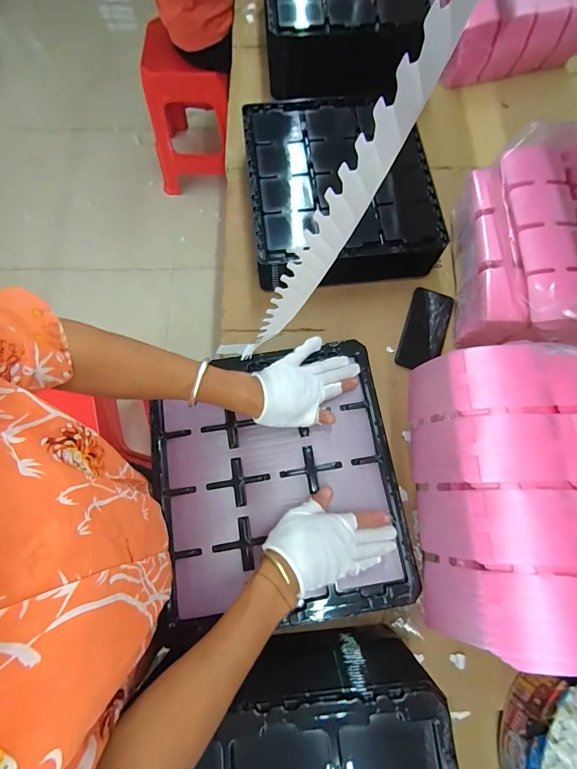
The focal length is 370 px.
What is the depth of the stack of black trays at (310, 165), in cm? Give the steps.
Edge pixels: (249, 197), (438, 198)
Physical size ~ 37.9 cm
Size in the image = sqrt((438 - 249)**2 + (198 - 197)**2) = 189 px
Distance = focal length * physical size / size in the image = 370 * 37.9 / 189 = 74.2 cm
